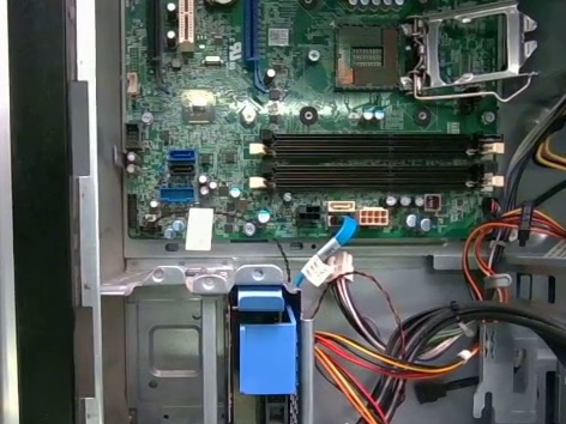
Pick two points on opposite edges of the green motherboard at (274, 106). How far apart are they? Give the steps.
Real size ≈ 24.0 cm
Endpoints: (126, 106), (495, 106)
Apparent size = 495 − 126 = 369 px
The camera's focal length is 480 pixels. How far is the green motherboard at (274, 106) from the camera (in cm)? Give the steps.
Depth = focal length × real size ÷ apparent size = 480 × 24.0 ÷ 369 = 31.2 cm
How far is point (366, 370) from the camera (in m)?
0.322
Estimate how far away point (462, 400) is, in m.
0.333
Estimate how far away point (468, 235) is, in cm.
29.6
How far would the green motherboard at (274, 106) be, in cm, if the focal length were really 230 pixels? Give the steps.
Depth = focal length × real size ÷ apparent size = 230 × 24.0 ÷ 369 = 15.0 cm
